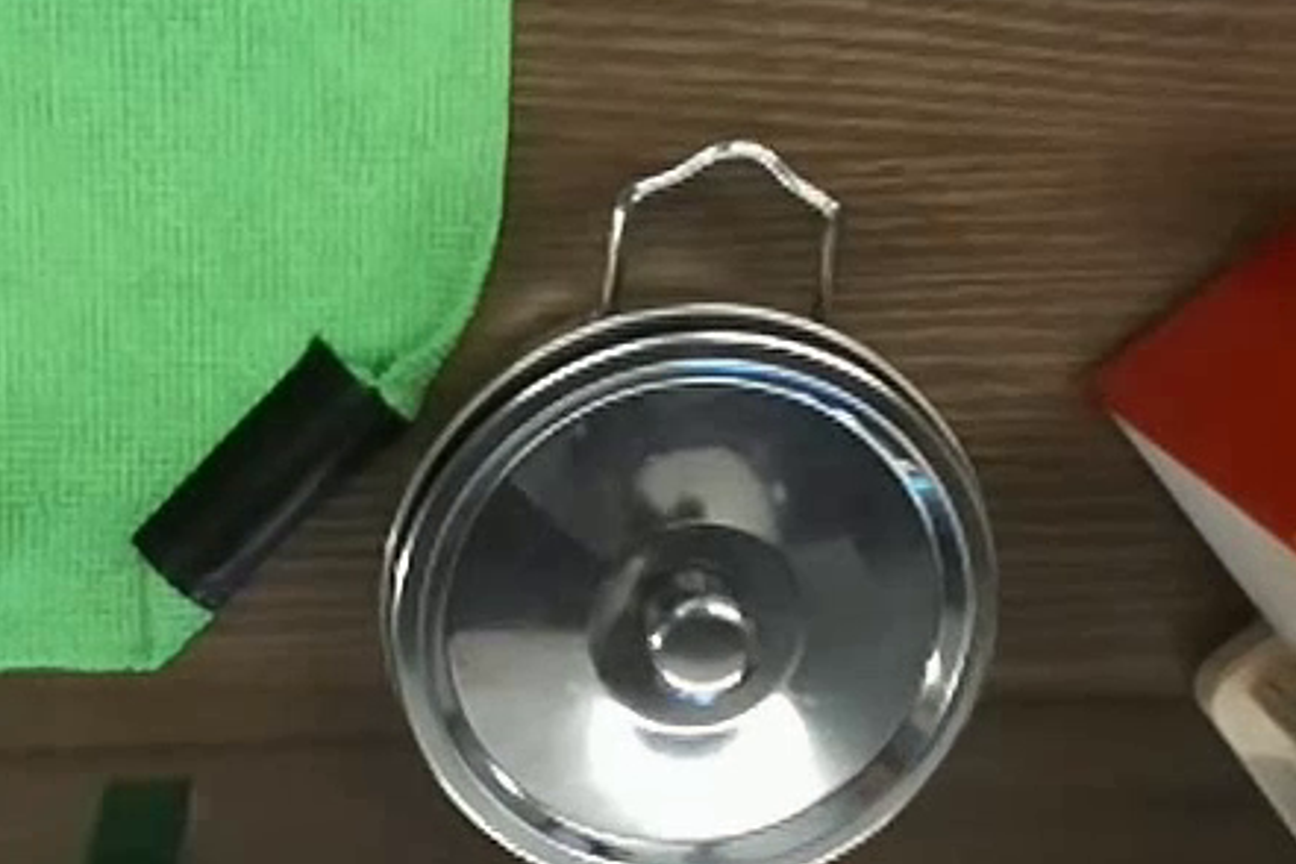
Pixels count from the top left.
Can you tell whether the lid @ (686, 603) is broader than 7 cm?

yes

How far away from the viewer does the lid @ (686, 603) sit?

roughly 36.7 cm

